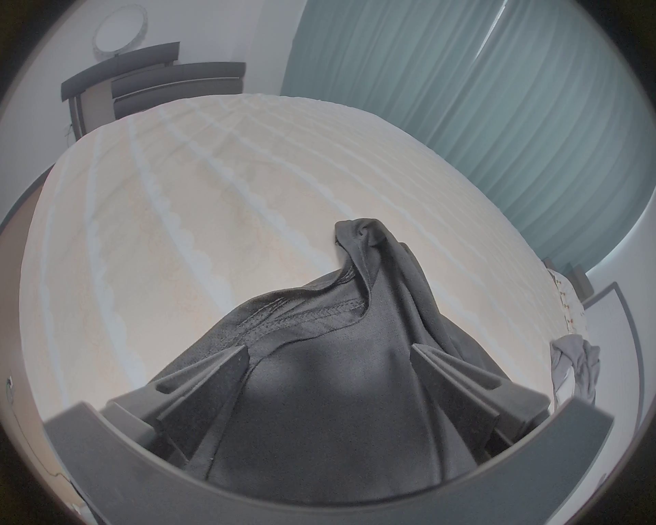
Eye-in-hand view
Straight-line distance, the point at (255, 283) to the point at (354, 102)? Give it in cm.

177.5 cm

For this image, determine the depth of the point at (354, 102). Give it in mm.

1190 mm

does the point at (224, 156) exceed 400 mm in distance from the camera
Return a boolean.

false

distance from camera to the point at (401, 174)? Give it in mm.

326 mm

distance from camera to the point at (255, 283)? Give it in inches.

4.6 in

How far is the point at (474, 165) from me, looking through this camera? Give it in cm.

91.1 cm

